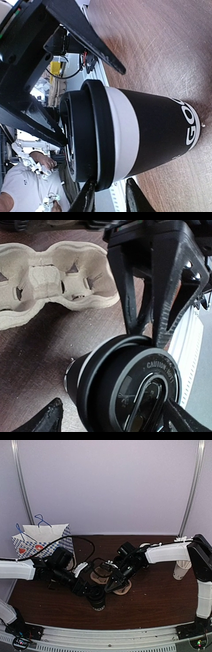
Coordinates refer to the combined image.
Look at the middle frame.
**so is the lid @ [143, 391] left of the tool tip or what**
No.

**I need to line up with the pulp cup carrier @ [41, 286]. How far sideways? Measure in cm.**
8.0 centimeters to the left.

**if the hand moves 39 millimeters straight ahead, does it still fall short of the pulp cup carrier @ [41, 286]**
Yes.

